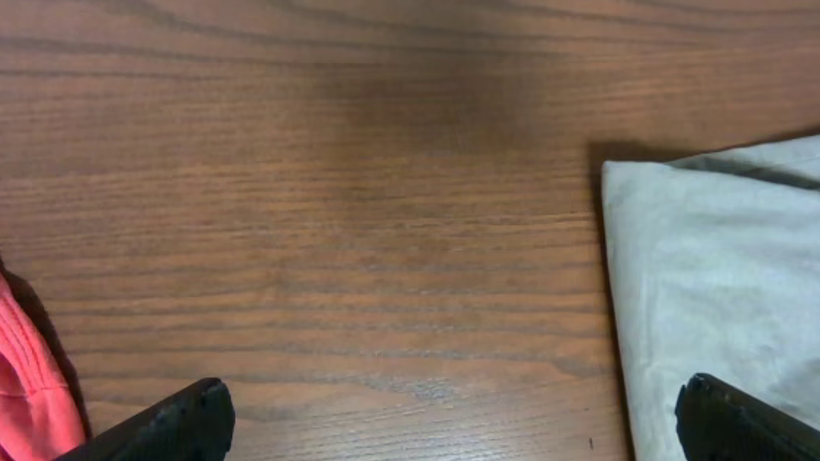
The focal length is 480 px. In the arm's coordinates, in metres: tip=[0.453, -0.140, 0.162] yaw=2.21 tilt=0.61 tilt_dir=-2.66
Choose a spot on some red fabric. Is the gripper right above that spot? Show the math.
Red fabric: at (32, 416)
Spot straight below the gripper: (420, 339)
Error right in the picture: about -0.187 m
Error up in the picture: about -0.038 m
Picture right, in the arm's axes = (cos(yaw), sin(yaw)) = (cos(2.21), sin(2.21)) = (-0.597, 0.803)
Picture up, in the arm's axes = (-sin(yaw), cos(yaw)) = (-0.803, -0.597)
Move = error right * picture right + error up * picture up = -0.187 * (-0.597, 0.803) + (-0.038) * (-0.803, -0.597) = (0.142, -0.127) m
New position = tip + move = (0.453, -0.140) + (0.142, -0.127) = (0.595, -0.267) m
Length of the move = sqrt(0.142^2 + (-0.127)^2) = 0.191 m
Lined up (within 0.02 m)? 0.191 >= 0.02, so no
